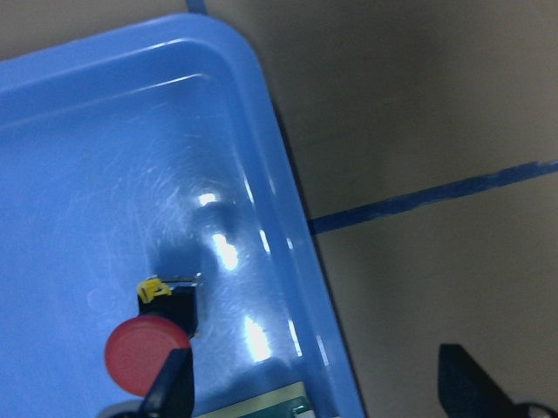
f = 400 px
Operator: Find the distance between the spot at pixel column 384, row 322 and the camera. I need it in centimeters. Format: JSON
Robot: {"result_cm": 26.4}
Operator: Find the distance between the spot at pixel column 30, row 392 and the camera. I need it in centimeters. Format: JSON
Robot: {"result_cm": 25.5}
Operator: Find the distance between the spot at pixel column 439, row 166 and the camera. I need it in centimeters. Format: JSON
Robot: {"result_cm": 25.0}
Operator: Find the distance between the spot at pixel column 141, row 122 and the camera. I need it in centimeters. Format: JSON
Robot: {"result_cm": 23.3}
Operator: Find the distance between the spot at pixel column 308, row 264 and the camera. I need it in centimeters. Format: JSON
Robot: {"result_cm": 22.4}
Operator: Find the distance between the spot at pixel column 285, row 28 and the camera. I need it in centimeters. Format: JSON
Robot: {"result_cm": 23.1}
